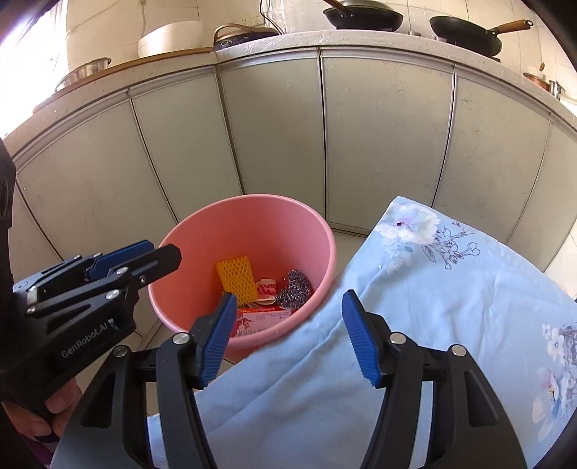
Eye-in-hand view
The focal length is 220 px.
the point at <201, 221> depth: 311 mm
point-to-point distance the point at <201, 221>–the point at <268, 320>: 176 mm
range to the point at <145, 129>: 456 mm
